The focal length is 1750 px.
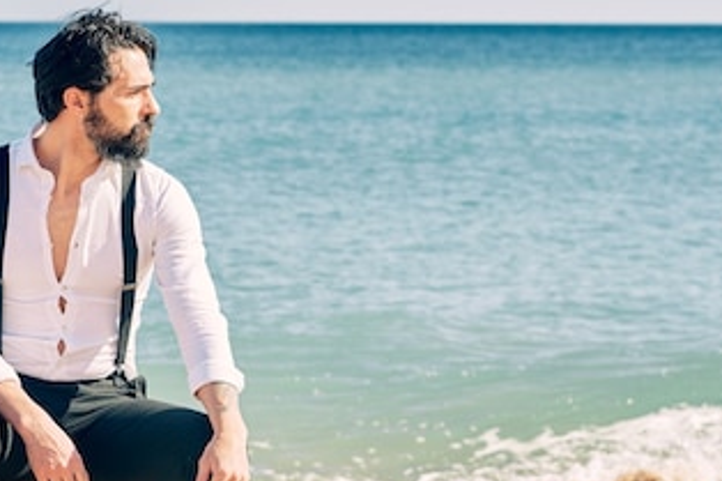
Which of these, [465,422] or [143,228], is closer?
[143,228]

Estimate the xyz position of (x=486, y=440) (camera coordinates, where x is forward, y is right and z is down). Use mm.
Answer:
(8217, 589, 940)

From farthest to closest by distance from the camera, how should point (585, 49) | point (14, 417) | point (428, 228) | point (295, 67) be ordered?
point (585, 49), point (295, 67), point (428, 228), point (14, 417)

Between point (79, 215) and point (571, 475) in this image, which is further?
point (571, 475)

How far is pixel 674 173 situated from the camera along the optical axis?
21697mm

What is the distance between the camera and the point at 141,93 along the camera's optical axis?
3.95 meters

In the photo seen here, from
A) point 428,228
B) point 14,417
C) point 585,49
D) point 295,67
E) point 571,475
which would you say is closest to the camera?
point 14,417

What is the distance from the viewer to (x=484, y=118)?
1232 inches

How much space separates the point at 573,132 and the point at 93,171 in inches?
981

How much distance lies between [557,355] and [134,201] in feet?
21.5

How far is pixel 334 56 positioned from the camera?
62.1m

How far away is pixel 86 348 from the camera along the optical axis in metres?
3.98

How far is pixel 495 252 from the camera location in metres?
14.4

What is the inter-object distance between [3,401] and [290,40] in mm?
76446

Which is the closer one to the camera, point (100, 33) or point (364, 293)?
point (100, 33)

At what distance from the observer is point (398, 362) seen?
9961mm

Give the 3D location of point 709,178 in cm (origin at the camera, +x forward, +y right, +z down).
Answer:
(2117, 417, -74)

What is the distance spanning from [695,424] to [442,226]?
754 cm

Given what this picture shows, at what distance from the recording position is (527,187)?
19.8m

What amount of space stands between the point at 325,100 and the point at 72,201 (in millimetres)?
33070

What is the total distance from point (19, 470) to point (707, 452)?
4.83 metres

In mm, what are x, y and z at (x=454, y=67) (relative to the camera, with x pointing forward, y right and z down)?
(53691, 2825, -5237)

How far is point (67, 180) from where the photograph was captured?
3990 millimetres
